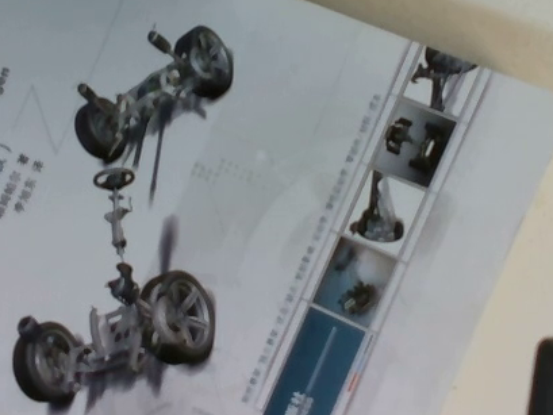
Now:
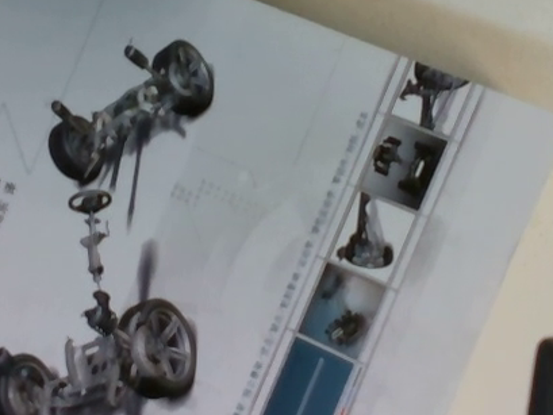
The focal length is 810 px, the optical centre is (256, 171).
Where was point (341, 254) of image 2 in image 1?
[354, 229]
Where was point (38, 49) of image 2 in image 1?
[66, 34]
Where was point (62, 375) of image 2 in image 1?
[87, 342]
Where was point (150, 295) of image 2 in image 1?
[171, 267]
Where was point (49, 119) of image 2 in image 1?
[75, 101]
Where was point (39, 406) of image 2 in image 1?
[65, 371]
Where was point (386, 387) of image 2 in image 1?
[395, 355]
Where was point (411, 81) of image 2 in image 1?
[422, 65]
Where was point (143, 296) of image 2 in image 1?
[165, 268]
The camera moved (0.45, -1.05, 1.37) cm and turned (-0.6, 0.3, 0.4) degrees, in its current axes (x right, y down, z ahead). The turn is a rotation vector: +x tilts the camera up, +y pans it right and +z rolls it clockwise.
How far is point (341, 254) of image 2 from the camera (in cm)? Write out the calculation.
Match in image 1: (354, 229)
Lens distortion: small
Corrected for the turn = (354, 229) rotated by (0.6, -0.3, -0.4) degrees = (350, 220)
Disparity in y = 220 - 254 = -34 px
Pixels from centre = 220 - 171 = 49 px
Depth = (focal length * move down - pixels from centre * move ahead) / disparity = (810 * (-1.05) - 49 * 1.37) / (-34) = (-850.5 - 67.13) / (-34) = -917.63 / (-34) = 27.0 cm
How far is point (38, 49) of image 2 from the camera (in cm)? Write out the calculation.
Match in image 1: (66, 34)
Lens distortion: small
Corrected for the turn = (66, 34) rotated by (0.6, -0.3, -0.4) degrees = (60, 26)
Disparity in y = 26 - 49 = -23 px
Pixels from centre = 26 - 171 = -145 px
Depth = (focal length * move down - pixels from centre * move ahead) / disparity = (810 * (-1.05) - (-145) * 1.37) / (-23) = (-850.5 - (-198.65)) / (-23) = -651.85 / (-23) = 28.3 cm
